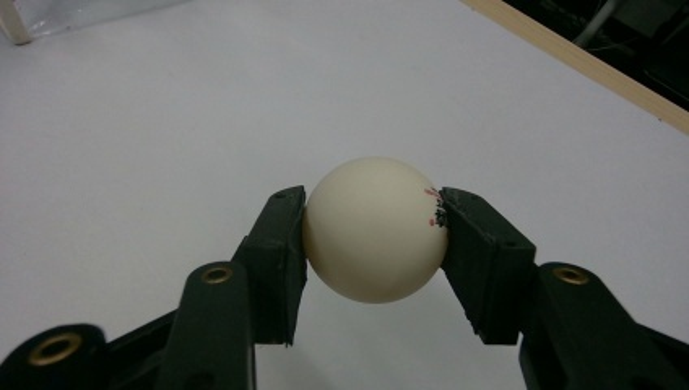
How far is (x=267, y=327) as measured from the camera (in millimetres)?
76

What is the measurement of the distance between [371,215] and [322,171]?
0.464ft

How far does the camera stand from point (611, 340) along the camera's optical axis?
5.2 centimetres

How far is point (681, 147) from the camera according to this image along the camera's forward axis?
0.286m

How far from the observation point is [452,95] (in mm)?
283

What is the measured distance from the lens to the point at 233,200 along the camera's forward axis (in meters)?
0.200

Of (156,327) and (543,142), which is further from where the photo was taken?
(543,142)

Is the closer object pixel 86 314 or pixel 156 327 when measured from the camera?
pixel 156 327

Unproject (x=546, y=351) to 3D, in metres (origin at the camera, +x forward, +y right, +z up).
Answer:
(0.065, 0.037, -0.029)

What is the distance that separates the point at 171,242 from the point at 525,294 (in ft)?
0.548

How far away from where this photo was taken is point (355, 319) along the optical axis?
17.4 cm

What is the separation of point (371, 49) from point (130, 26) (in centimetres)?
19.1

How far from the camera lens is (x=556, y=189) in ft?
0.796

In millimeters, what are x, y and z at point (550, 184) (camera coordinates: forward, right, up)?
(244, 143, 7)

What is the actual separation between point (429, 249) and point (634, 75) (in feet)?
3.482

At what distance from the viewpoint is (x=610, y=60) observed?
4.926 ft

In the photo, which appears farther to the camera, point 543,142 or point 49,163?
point 543,142
